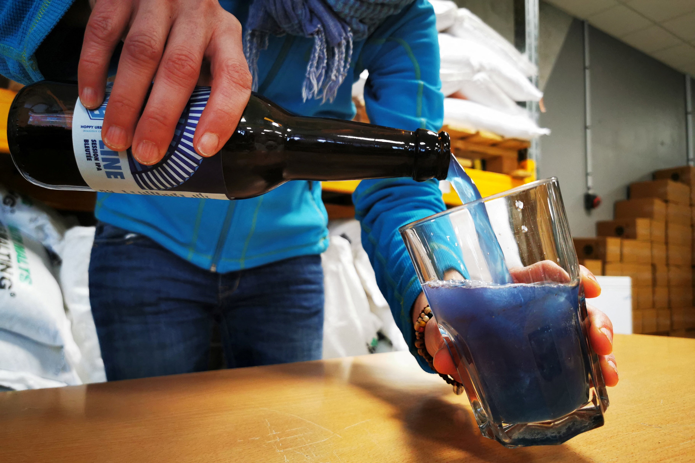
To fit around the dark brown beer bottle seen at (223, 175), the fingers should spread 2.2 in.
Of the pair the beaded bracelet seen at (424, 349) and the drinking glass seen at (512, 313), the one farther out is the beaded bracelet.
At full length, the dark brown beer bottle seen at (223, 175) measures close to 9.3 in.
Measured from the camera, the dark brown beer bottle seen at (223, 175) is 11.2 in away.
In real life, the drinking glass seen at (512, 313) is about 4.5 in long.
